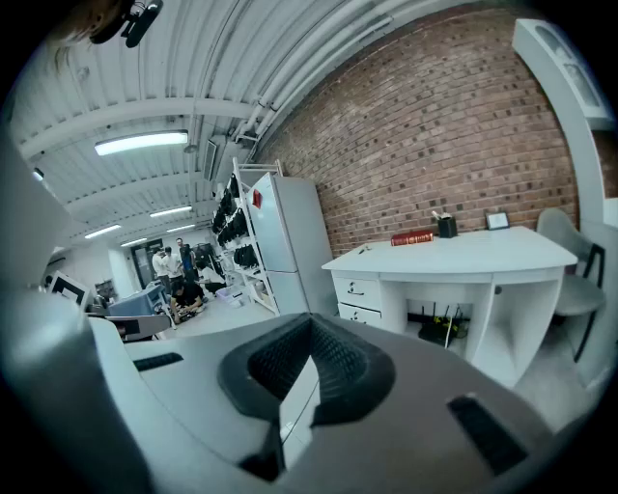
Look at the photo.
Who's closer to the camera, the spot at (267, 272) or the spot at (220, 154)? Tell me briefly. Closer: the spot at (267, 272)
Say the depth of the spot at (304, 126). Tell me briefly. 1.43m from the camera.
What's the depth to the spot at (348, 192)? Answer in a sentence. It's 1.29m away.
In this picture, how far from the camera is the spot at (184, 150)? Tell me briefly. Looks like 1.45m.
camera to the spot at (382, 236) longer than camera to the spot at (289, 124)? No
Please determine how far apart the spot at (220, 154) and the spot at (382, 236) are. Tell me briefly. Best guess: 2.74m.
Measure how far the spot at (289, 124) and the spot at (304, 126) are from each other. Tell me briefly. ~0.33m
